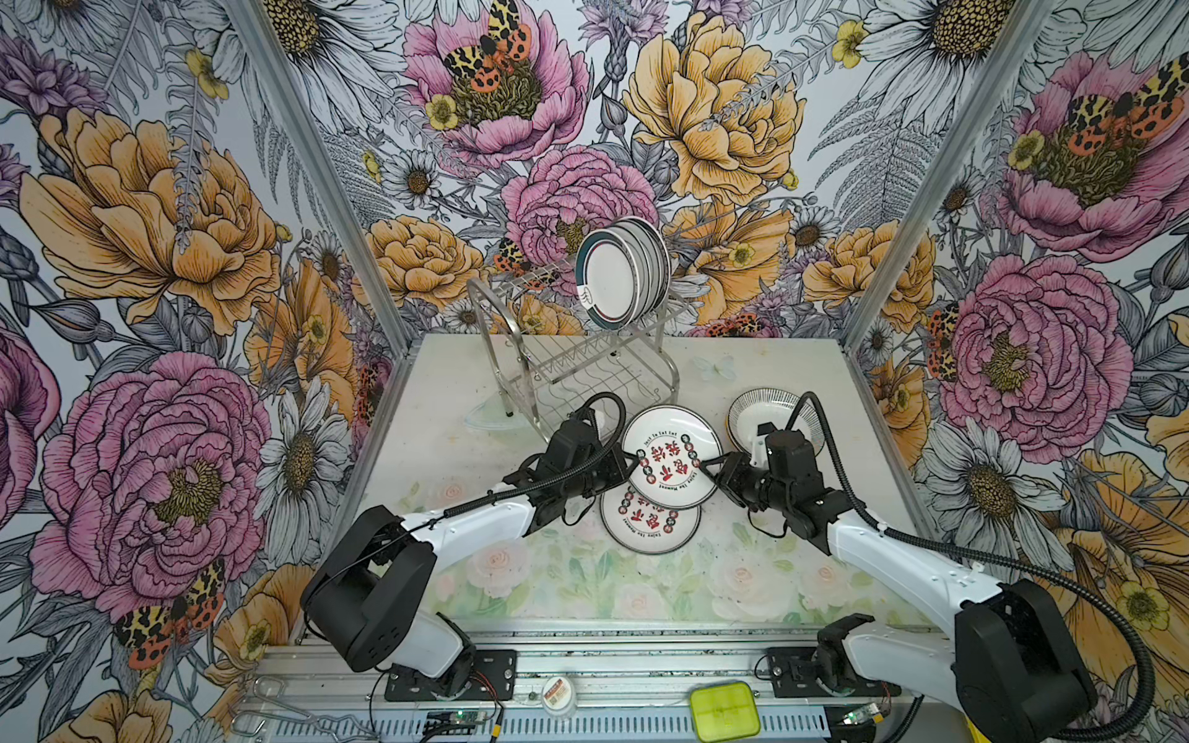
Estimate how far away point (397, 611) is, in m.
0.444
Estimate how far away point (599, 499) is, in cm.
92.7
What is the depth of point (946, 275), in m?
0.934
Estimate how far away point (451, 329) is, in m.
1.256
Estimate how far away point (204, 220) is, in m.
0.659
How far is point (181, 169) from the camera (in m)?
0.623
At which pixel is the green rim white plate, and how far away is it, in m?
(614, 281), 0.809 m
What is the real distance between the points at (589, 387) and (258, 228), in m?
0.658
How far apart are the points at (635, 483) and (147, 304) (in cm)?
71.5
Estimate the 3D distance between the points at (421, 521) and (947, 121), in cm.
109.8
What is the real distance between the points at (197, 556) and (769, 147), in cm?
114.7
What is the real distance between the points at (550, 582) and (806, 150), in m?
0.950
